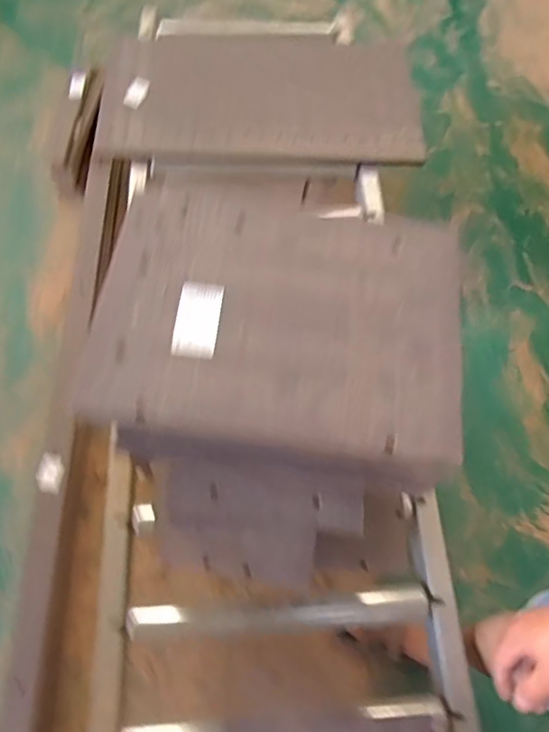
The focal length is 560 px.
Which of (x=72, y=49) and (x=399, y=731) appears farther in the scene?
(x=72, y=49)

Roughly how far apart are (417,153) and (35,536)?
1.223 meters

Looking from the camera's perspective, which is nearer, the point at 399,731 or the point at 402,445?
the point at 402,445

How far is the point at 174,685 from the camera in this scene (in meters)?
1.088

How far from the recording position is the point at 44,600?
115.0 centimetres

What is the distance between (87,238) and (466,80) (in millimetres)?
1366

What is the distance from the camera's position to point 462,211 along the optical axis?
1675mm

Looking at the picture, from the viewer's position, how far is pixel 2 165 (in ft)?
5.856

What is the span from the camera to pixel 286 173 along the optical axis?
4.344 feet

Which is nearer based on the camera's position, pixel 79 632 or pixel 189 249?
pixel 189 249

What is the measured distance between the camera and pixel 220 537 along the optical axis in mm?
711

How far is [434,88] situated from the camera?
6.082 ft

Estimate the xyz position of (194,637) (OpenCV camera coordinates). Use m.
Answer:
(-0.135, 0.458, 0.938)

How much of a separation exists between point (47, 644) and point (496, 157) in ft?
5.954

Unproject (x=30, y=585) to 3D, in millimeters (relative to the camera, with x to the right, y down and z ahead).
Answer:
(-504, 452, 1147)

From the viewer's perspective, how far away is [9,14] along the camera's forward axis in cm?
191.5

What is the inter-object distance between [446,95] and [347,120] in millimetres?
739

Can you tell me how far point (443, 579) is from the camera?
3.176ft

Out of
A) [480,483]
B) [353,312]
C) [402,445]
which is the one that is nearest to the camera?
[402,445]

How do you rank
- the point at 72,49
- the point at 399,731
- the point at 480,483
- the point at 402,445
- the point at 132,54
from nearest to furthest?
the point at 402,445, the point at 399,731, the point at 480,483, the point at 132,54, the point at 72,49

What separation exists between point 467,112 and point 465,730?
175.1 centimetres

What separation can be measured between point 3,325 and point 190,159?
0.673 m

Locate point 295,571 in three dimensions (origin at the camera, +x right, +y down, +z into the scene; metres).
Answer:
(0.027, 0.260, 0.704)
